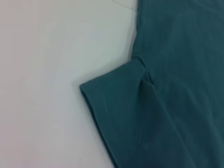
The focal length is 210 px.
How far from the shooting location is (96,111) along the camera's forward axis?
20.0cm

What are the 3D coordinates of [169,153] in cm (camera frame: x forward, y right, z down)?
(21.0, 5.8, 6.7)

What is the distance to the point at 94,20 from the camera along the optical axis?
254 mm

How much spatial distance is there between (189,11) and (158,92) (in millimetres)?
183

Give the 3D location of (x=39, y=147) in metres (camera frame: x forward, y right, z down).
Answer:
(0.169, -0.055, 0.049)

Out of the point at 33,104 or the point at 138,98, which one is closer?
the point at 33,104

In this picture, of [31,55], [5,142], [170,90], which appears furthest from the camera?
[170,90]

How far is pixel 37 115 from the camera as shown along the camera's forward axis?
0.587 ft

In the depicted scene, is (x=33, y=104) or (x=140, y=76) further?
(x=140, y=76)

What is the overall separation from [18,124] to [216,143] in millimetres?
207

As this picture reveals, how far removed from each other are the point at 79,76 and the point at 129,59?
0.069 meters

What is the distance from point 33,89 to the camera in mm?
187

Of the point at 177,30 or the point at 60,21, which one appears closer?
the point at 60,21

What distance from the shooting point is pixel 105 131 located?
19.6 cm

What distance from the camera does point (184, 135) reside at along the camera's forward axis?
0.231 meters

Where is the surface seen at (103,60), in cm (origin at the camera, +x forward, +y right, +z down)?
(23.4, -0.6, -2.7)

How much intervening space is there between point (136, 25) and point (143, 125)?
137 mm

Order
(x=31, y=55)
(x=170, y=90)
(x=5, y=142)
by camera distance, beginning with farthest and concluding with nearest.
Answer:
(x=170, y=90)
(x=31, y=55)
(x=5, y=142)

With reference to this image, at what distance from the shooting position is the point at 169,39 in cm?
29.5

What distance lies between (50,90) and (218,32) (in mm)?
303

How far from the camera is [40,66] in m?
0.199

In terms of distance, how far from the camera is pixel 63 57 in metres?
0.213

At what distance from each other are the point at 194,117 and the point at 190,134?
22 millimetres
